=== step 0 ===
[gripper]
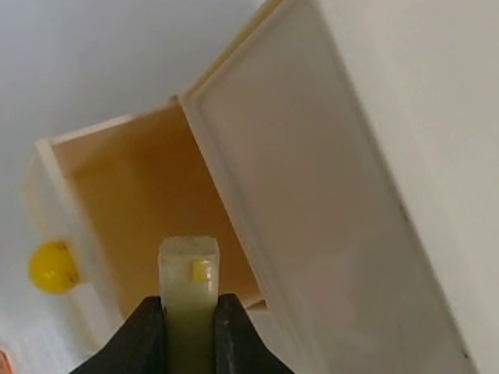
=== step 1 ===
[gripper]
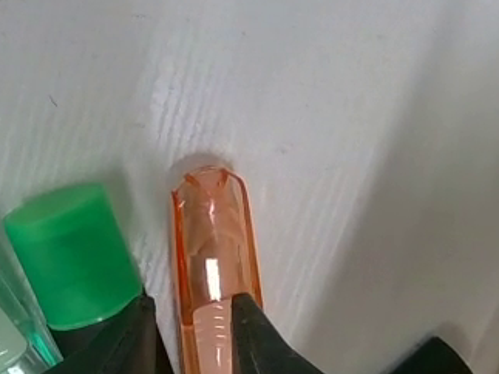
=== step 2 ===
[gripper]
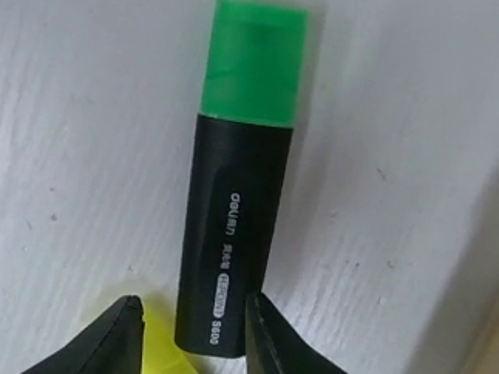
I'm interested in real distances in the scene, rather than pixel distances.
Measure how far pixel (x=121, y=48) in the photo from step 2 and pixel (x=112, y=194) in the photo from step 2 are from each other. approx. 0.043m
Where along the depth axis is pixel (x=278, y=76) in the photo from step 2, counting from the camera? approx. 0.170m
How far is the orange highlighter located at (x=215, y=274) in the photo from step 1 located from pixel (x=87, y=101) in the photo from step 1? approx. 0.056m
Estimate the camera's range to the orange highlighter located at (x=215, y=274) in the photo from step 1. approx. 0.164m
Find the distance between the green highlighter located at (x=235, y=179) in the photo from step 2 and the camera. approx. 0.173m
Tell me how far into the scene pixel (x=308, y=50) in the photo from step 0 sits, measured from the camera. approx. 0.137m
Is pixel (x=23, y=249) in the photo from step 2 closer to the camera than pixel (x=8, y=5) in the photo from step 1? no
